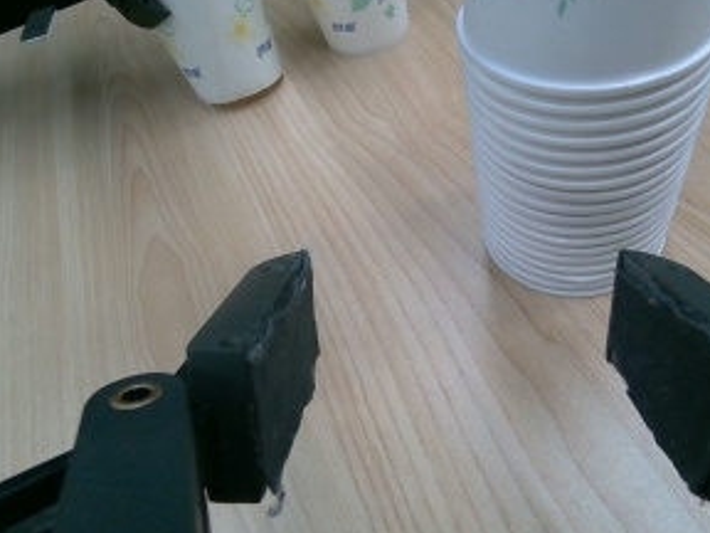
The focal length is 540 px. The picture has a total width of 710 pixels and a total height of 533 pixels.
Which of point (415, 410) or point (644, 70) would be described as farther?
point (415, 410)

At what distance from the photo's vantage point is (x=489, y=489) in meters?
0.16

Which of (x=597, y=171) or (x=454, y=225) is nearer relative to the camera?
(x=597, y=171)

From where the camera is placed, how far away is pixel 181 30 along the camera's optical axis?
0.938 ft

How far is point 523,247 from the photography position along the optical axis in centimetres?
18.2

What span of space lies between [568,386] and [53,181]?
302mm

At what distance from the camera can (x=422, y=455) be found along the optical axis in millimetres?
176

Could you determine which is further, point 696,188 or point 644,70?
point 696,188

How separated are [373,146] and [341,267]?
0.246 ft

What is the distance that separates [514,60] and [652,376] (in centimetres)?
8.3

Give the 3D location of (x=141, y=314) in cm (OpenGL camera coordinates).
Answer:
(-9.2, -2.1, -24.8)

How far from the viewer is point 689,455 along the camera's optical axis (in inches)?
2.78

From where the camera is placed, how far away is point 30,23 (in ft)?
1.55

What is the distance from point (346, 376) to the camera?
0.20 m

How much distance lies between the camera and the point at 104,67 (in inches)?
15.60

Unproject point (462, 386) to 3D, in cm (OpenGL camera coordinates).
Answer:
(3.8, -4.2, -18.6)

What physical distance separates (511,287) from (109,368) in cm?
16.8

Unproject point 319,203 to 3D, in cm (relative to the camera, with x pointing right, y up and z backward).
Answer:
(-1.6, 3.0, -25.9)

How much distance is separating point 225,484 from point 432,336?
13.5 centimetres

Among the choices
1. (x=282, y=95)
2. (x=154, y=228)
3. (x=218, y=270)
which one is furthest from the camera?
(x=282, y=95)

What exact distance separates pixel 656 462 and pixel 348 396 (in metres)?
0.10

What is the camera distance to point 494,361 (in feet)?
0.62

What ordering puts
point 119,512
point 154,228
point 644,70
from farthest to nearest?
point 154,228 > point 644,70 > point 119,512
